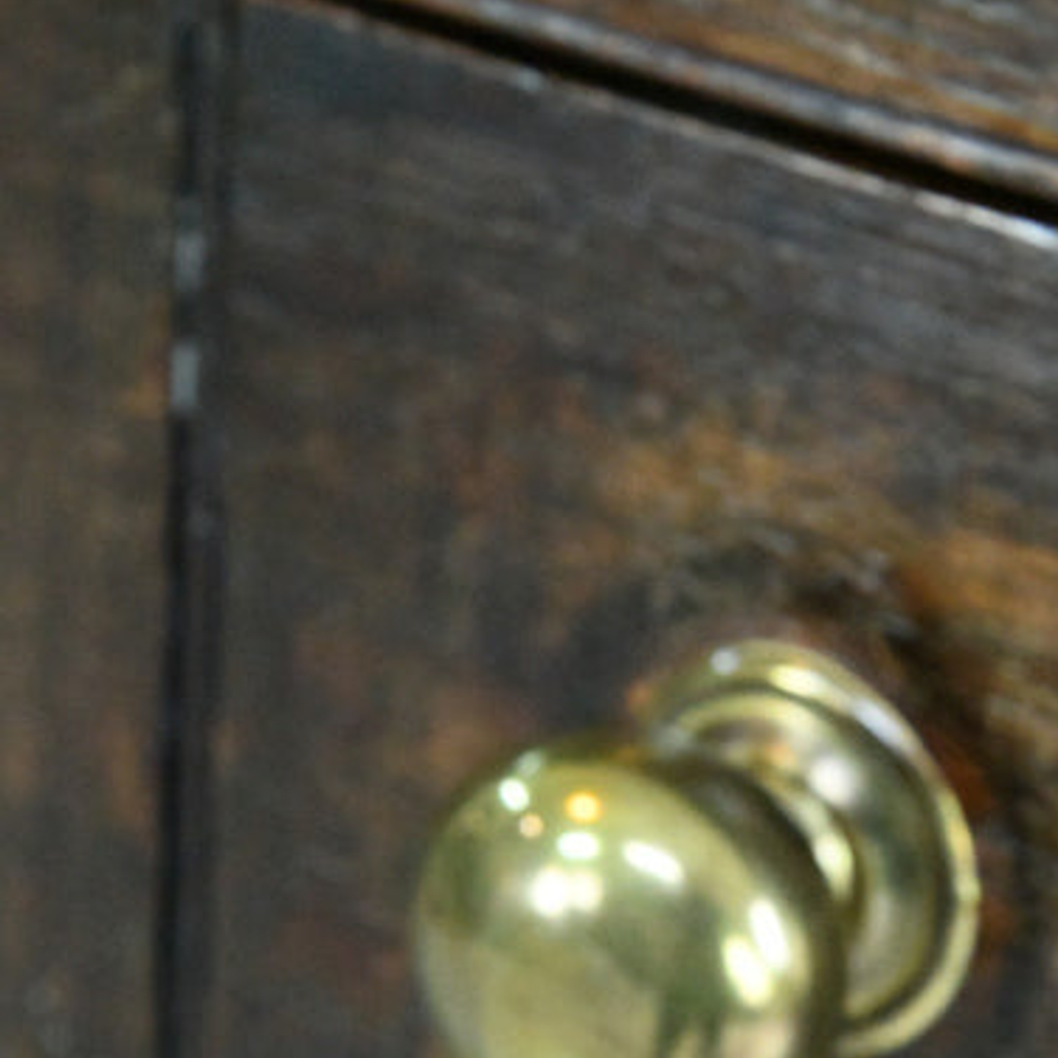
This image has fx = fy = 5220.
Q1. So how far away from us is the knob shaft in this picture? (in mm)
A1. Estimated at 343 mm.

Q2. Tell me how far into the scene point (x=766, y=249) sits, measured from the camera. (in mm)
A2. About 353 mm from the camera.

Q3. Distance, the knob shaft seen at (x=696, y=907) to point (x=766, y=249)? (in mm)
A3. Straight line: 46 mm.

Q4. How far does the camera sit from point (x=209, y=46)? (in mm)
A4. Approximately 371 mm.

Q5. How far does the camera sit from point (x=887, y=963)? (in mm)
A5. 365 mm or so.

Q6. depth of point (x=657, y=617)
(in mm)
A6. 368 mm or so.

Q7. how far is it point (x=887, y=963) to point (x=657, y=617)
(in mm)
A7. ~29 mm

